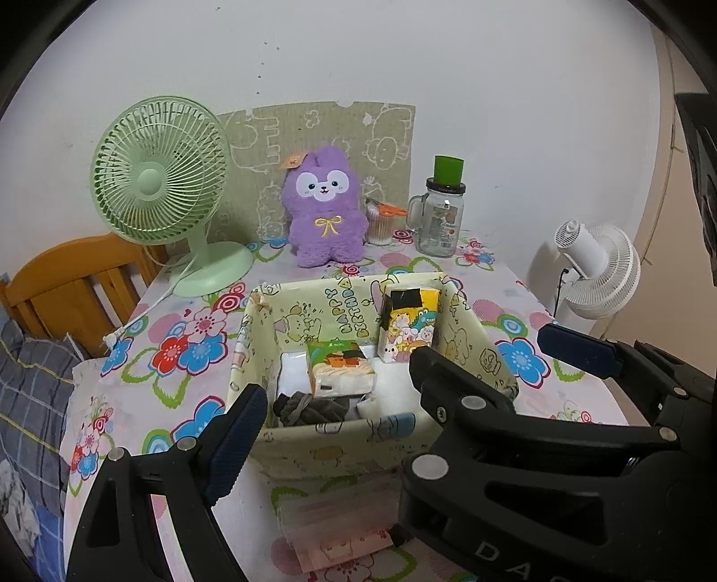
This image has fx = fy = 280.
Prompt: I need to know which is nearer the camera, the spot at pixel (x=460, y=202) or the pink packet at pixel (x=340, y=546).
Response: pink packet at pixel (x=340, y=546)

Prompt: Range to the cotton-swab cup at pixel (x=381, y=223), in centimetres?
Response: 50.1

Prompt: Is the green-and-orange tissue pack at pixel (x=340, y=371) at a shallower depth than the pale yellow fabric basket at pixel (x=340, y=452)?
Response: No

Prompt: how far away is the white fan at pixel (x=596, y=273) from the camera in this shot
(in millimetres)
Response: 531

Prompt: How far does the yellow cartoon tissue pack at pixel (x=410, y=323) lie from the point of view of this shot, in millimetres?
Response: 257

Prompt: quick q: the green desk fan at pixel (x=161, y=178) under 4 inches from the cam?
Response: No

